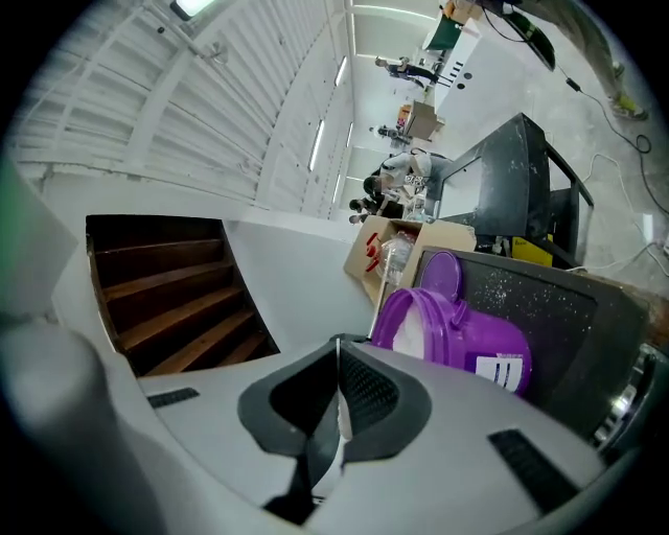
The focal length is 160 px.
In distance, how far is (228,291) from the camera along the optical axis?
1.34 metres

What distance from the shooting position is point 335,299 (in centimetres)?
153.1

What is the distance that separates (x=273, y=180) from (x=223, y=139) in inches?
35.86

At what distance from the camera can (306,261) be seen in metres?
1.50

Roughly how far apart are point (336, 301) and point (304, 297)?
0.32m

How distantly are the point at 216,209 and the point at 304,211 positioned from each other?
9.830ft

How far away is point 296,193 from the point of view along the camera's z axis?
332.0 centimetres

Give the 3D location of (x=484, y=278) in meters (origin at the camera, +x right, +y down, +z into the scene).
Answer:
(0.251, 0.022, 0.214)

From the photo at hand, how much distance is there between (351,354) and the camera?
0.294ft

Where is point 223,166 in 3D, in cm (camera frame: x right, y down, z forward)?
(-123.6, -106.8, 131.2)

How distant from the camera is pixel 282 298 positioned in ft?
5.07

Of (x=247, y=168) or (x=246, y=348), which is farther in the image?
(x=247, y=168)

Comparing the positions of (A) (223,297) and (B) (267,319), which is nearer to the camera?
(A) (223,297)

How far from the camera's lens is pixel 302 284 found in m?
1.52

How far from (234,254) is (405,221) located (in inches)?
64.79

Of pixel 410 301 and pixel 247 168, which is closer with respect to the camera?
pixel 410 301

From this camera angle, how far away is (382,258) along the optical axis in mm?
768

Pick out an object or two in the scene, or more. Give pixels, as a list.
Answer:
- tub [460,335]
